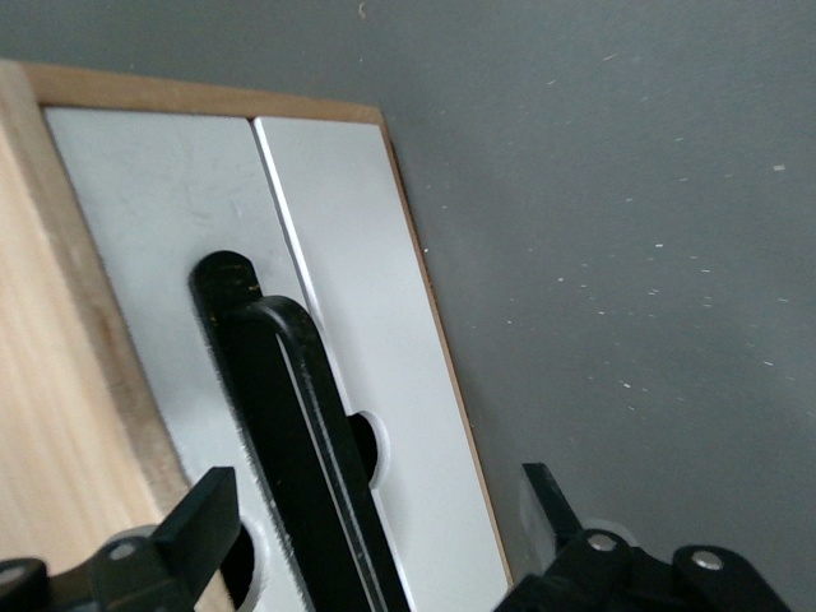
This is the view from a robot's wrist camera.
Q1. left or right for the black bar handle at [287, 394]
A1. Left

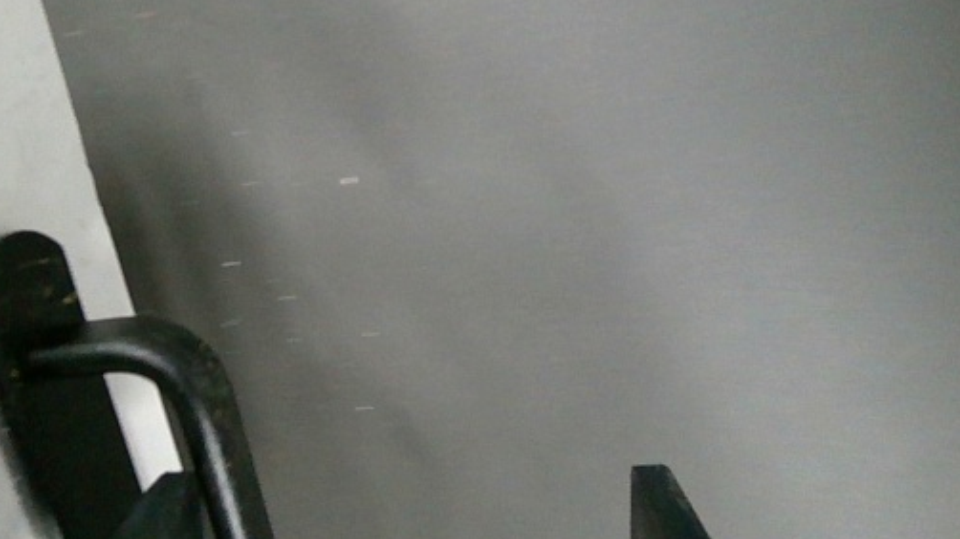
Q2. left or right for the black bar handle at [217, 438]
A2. Left

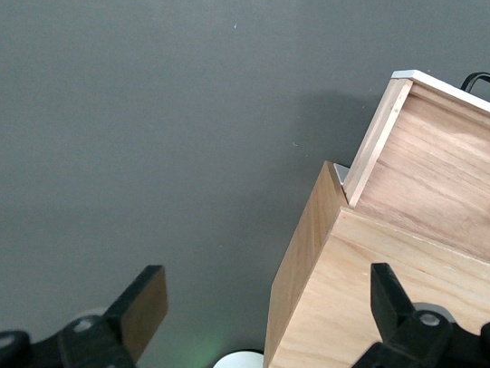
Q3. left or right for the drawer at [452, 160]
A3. Right

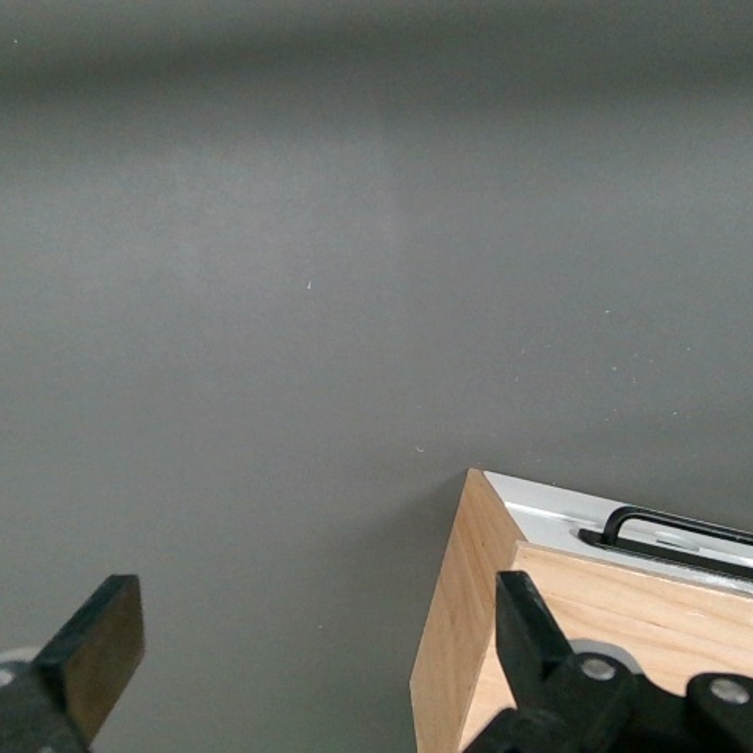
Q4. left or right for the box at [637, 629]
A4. Right

